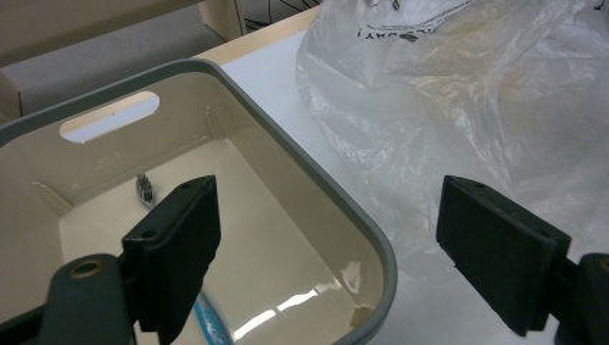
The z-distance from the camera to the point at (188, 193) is 8.5 centimeters.
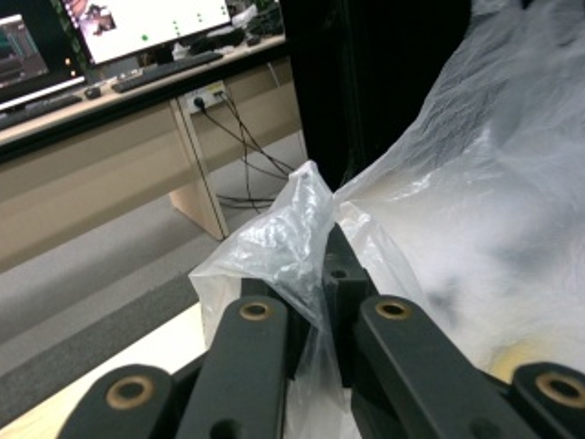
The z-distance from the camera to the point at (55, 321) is 156.0 centimeters.
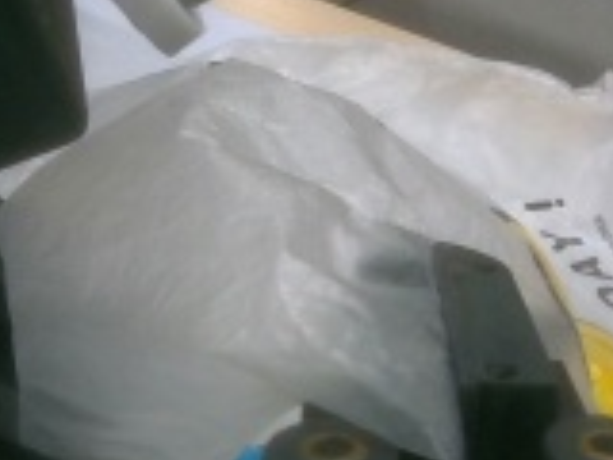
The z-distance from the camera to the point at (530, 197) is 30.0 centimeters.
